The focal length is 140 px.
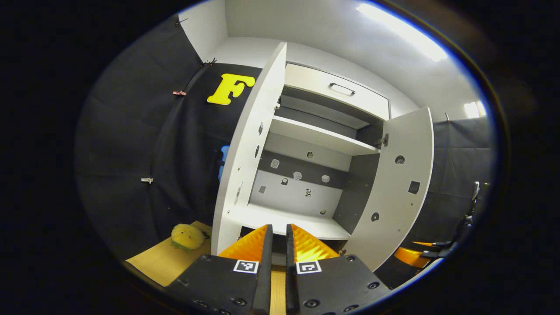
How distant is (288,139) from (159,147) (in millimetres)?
847

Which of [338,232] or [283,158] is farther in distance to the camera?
[283,158]

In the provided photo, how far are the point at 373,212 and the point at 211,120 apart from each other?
102.0 centimetres

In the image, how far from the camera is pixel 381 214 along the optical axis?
0.349 m

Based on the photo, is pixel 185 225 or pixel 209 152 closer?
pixel 185 225

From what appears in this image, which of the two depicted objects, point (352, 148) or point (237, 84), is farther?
point (237, 84)

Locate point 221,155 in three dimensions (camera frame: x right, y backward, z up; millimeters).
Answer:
(-351, -794, 28)

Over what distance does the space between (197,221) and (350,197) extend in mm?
1011

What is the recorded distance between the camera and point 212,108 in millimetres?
796

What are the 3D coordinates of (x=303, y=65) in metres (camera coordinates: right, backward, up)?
(0.108, -0.478, 0.470)

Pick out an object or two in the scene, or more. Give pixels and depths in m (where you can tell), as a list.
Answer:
- white double-door shoe cabinet (306, 135)
- dark handle (341, 89): 0.465 m

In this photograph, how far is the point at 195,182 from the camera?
78.2 cm

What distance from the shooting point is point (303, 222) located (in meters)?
0.611

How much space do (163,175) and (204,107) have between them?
1.990ft

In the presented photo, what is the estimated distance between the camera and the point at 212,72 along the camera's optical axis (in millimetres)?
803

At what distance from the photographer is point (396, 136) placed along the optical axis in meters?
0.378

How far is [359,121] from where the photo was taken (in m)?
0.594

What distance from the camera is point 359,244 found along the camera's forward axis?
0.377 metres
